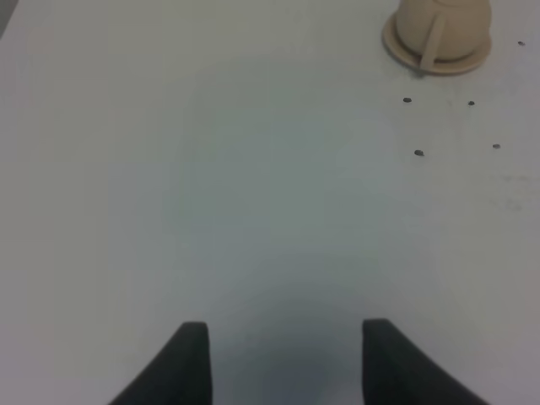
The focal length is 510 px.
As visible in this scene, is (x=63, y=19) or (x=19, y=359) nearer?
(x=19, y=359)

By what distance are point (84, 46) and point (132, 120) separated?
12.0 centimetres

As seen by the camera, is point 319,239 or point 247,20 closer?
point 319,239

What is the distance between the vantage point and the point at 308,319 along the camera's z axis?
1.192 feet

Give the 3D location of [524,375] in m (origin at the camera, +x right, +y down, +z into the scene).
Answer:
(0.169, 0.116, 0.342)

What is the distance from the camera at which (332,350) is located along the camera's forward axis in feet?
1.149

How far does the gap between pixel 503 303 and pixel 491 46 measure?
0.282 metres

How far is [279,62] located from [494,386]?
34.6 cm

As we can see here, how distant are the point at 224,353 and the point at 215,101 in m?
0.242

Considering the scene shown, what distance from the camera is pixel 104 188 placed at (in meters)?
0.434

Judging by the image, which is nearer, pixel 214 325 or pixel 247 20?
pixel 214 325

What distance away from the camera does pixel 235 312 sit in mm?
367

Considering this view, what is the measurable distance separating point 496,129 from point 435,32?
0.106m

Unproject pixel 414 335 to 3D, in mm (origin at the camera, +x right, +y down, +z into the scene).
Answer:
(101, 93, 357)

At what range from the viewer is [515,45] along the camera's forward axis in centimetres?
52.7

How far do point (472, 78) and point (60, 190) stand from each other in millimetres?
392

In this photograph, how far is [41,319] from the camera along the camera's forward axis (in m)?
0.369

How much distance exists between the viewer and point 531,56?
0.518 m

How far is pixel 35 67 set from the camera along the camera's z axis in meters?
0.518

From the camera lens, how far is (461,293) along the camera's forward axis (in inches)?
14.82

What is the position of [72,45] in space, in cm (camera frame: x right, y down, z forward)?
(-20.3, -15.9, 53.6)
